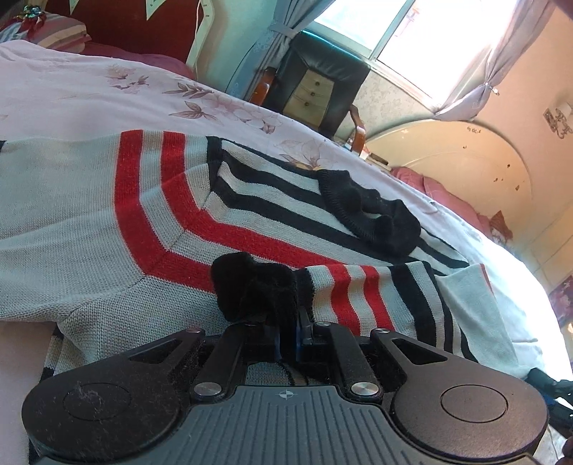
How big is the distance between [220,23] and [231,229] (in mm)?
1561

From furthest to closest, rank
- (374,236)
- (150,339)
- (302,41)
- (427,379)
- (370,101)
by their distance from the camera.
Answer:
(370,101)
(302,41)
(374,236)
(150,339)
(427,379)

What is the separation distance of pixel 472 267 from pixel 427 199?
0.595ft

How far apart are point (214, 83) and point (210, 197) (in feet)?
5.012

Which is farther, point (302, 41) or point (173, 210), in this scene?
point (302, 41)

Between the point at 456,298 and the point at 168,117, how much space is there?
388mm

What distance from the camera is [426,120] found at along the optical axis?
1.373m

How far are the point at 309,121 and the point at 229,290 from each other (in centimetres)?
142.8

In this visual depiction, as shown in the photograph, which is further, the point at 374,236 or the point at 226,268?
the point at 374,236

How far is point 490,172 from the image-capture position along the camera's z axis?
151.4 centimetres

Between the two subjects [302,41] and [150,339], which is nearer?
[150,339]

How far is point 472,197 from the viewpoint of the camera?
1690 mm

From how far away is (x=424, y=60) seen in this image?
1.169 m

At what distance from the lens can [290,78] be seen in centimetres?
120.2

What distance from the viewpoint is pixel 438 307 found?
220 mm

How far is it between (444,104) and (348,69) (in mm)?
693

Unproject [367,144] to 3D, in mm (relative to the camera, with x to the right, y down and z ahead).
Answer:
(516, -655, 1556)

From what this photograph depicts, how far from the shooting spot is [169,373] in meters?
0.064

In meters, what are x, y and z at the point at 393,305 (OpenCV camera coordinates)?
(0.090, 0.048, 0.209)

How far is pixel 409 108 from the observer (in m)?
1.392

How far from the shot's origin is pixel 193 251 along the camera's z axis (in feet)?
0.545

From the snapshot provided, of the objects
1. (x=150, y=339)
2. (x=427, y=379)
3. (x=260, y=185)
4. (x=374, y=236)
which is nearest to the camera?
(x=427, y=379)

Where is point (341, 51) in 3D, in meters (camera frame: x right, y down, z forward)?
(0.291, -1.036, 1.110)
